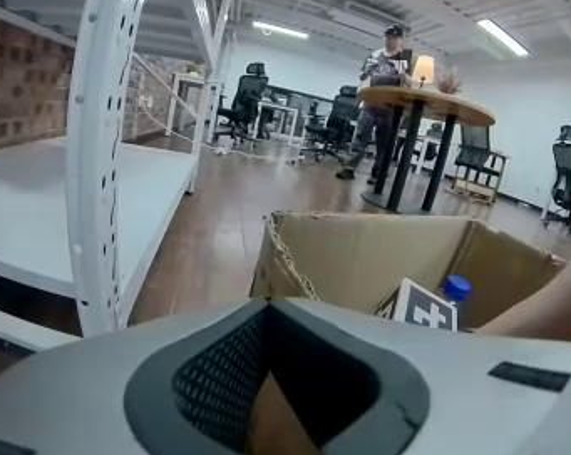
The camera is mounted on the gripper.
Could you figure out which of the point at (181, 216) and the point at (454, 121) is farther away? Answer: point at (454, 121)
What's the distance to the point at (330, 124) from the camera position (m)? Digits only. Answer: 3.29
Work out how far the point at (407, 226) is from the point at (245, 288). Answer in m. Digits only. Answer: 0.42
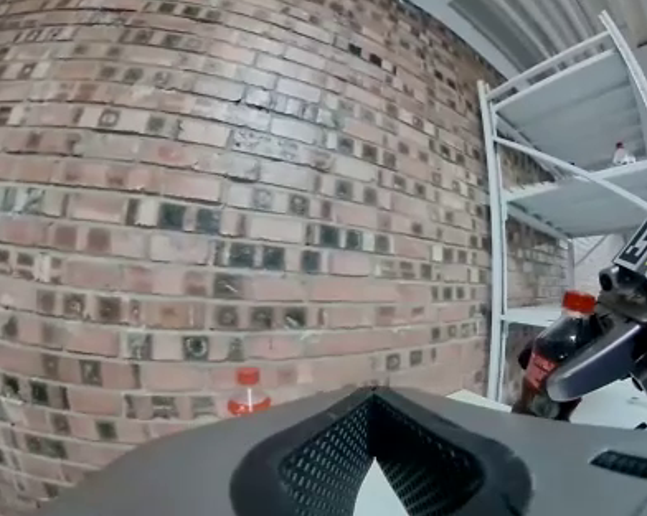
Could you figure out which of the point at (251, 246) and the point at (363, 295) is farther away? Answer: point at (363, 295)
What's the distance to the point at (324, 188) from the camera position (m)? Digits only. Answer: 0.58
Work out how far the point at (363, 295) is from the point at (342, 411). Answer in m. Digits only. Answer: 0.52
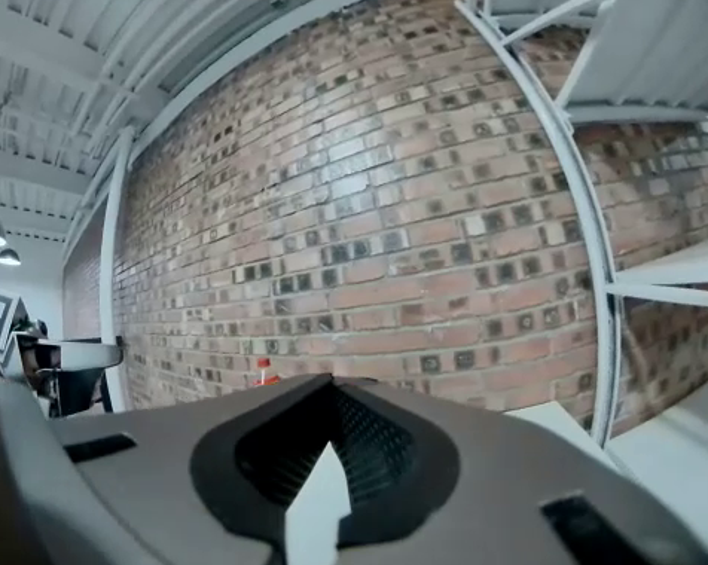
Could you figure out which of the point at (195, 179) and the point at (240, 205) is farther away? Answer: point at (195, 179)
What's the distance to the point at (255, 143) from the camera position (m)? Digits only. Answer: 0.72
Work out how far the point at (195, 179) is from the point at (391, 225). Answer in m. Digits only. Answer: 0.96
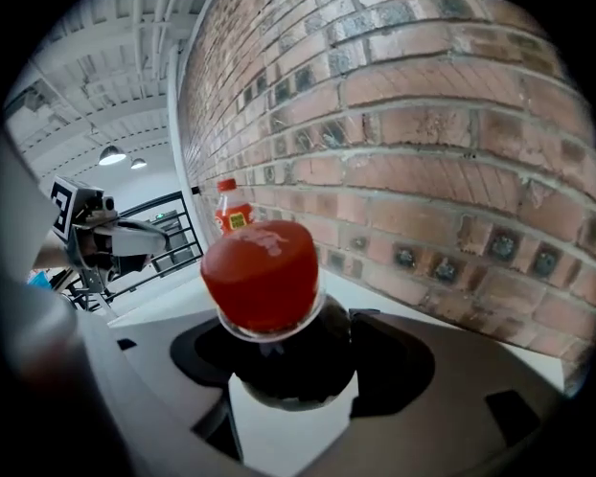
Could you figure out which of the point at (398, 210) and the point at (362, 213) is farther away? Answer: point at (362, 213)
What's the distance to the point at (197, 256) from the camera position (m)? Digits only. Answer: 1.62
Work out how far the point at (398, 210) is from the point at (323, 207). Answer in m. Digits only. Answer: 0.14
